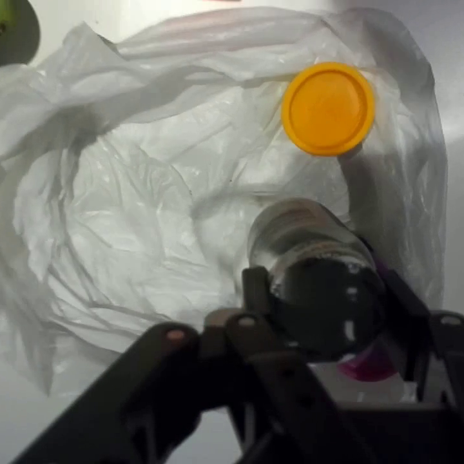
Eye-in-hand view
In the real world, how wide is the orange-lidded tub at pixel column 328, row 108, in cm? 5.1 cm
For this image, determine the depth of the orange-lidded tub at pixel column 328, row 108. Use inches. 10.5 in
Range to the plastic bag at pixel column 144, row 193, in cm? 34.0 cm
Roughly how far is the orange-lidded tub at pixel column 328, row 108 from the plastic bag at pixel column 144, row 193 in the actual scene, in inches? 5.7 in
